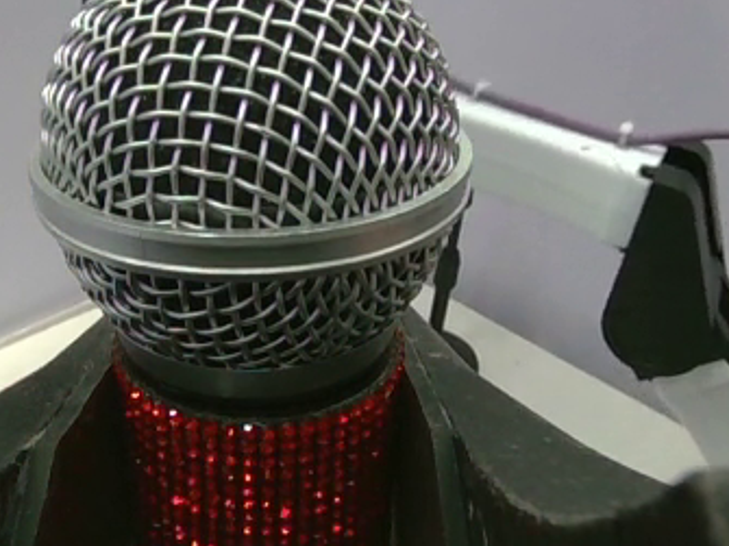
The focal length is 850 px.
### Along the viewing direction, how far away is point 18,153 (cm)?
82.6 cm

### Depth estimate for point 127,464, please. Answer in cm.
11.6 cm

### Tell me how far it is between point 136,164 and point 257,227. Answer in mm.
14 mm

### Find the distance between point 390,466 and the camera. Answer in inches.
4.6 in

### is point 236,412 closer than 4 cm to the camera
no

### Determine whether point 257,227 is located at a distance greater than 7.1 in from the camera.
no

